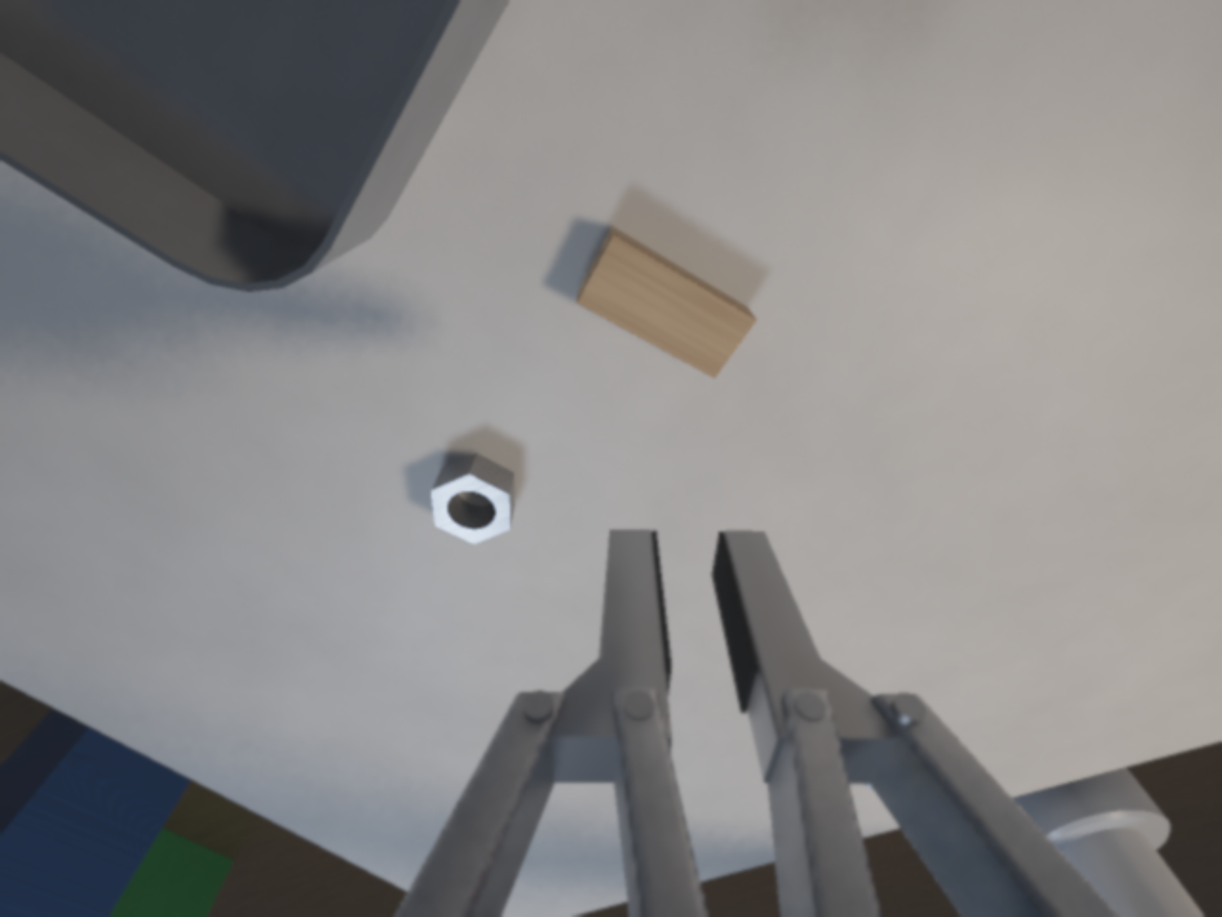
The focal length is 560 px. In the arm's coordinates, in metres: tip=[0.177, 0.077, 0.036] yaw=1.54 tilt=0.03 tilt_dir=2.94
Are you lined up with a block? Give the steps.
Block: pixel (663, 304)
Spot straight below the gripper: (649, 358)
Gap right in the picture ≈ 0.002 m
Gap up in the picture ≈ 0.026 m
Picture right, in the arm's axes = (cos(yaw), sin(yaw)) = (cos(1.54), sin(1.54)) = (0.031, 1.000)
Picture up, in the arm's axes = (-sin(yaw), cos(yaw)) = (-1.000, 0.031)
Move = gap right × picture right + gap up × picture up = 0.002 × (0.031, 1.000) + 0.026 × (-1.000, 0.031) = (-0.026, 0.003) m
Target = tip + move = (0.177, 0.077) + (-0.026, 0.003) = (0.151, 0.080) m
Length of the move = √((-0.026)² + 0.003²) = 0.026 m
Lined up (within 0.02 m)? 0.026 ≥ 0.02, so no
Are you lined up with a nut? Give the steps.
Nut: pixel (466, 512)
Spot straight below the gripper: (649, 358)
Gap right in the picture ≈ -0.079 m
Gap up in the picture ≈ -0.071 m
Picture right, in the arm's axes = (cos(yaw), sin(yaw)) = (cos(1.54), sin(1.54)) = (0.031, 1.000)
Picture up, in the arm's axes = (-sin(yaw), cos(yaw)) = (-1.000, 0.031)
Move = gap right × picture right + gap up × picture up = -0.079 × (0.031, 1.000) + (-0.071) × (-1.000, 0.031) = (0.069, -0.081) m
Target = tip + move = (0.177, 0.077) + (0.069, -0.081) = (0.246, -0.004) m
Length of the move = √(0.069² + (-0.081)²) = 0.106 m
Lined up (within 0.02 m)? 0.106 ≥ 0.02, so no
